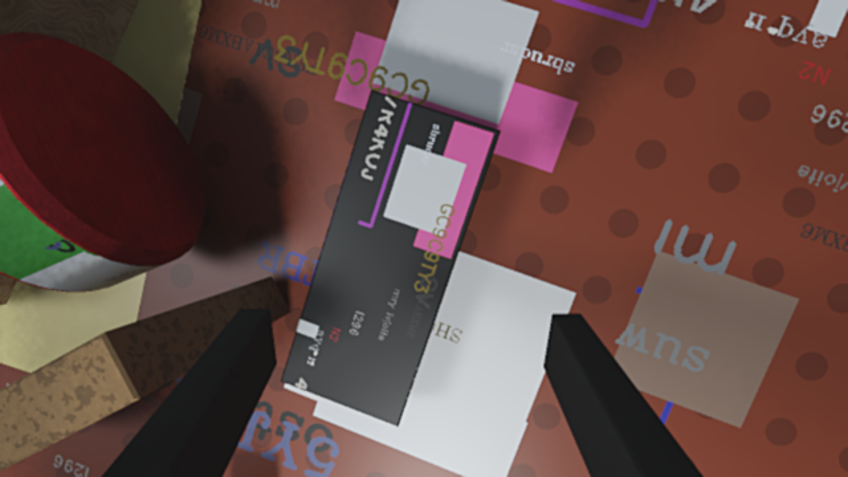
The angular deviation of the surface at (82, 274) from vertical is 24 degrees.
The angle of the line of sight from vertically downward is 7 degrees.
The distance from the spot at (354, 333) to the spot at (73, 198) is 9.8 centimetres.
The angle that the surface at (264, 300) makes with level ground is 90 degrees.
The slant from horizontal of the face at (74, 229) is 60 degrees.
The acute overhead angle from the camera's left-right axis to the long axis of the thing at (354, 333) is 71 degrees.
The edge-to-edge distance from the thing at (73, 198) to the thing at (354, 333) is 5.0 centimetres.
